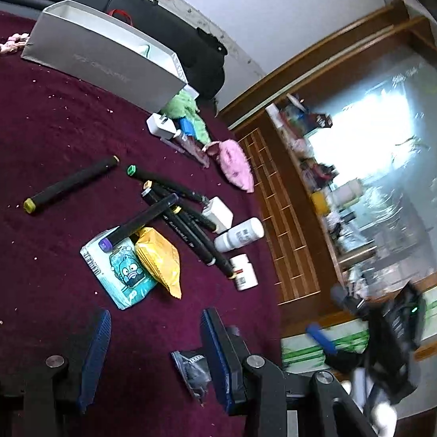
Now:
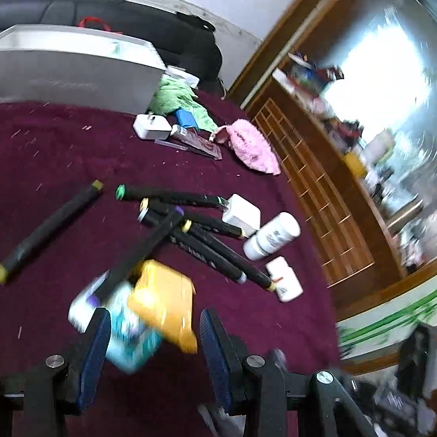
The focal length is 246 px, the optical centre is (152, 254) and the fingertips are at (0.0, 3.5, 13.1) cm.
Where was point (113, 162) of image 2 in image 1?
[127, 145]
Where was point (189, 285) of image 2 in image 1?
[177, 252]
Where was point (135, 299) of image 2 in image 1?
[137, 250]
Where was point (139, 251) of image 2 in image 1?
[144, 217]
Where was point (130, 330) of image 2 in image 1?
[129, 274]
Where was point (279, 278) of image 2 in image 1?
[240, 270]
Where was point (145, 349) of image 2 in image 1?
[138, 292]
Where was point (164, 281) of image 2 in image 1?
[161, 242]
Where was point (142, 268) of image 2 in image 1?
[142, 231]
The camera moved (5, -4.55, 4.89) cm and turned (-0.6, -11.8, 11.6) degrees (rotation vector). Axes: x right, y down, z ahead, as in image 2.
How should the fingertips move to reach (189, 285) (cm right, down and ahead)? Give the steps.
Same point in image 1: (177, 252)
Lens distortion: small
Without the rotation = (177, 252) rotated by (0.6, 11.8, -11.6) degrees = (228, 239)
Disparity in y = 239 - 285 = -46 px
Pixels from centre = 239 - 254 = -15 px
Depth = (focal length * move down - pixels from centre * move ahead) / disparity = (246 * (-4.55) - (-15) * 4.89) / (-46) = (-1119.3 - (-73.35)) / (-46) = -1045.95 / (-46) = 22.7 cm
Right of the camera = (x - centre x) * depth / focal length = (189 - 152) * 22.7 / 246 = 3.4 cm
Down from the camera = (y - centre y) * depth / focal length = (285 - 254) * 22.7 / 246 = 2.9 cm
From the fingertips = (right, down, depth) - fingertips = (3.4, 2.9, 22.7) - (0.0, 3.5, 13.1) = (3.4, -0.6, 9.6) cm
Between the fingers? no
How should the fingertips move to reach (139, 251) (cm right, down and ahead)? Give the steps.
Same point in image 1: (144, 217)
Lens distortion: small
Without the rotation = (144, 217) rotated by (0.6, 11.8, -11.6) degrees = (187, 211)
Disparity in x = 187 - 139 = 48 px
Pixels from centre = 187 - 152 = 35 px
Depth = (focal length * move right - pixels from centre * move ahead) / disparity = (246 * 5 - 35 * 4.89) / 48 = (1230 - 171.15) / 48 = 1058.85 / 48 = 22.1 cm
Right of the camera = (x - centre x) * depth / focal length = (139 - 152) * 22.1 / 246 = -1.2 cm
Down from the camera = (y - centre y) * depth / focal length = (251 - 254) * 22.1 / 246 = -0.3 cm
From the fingertips = (right, down, depth) - fingertips = (-1.2, -0.3, 22.1) - (0.0, 3.5, 13.1) = (-1.2, -3.8, 9.0) cm
Between the fingers? no
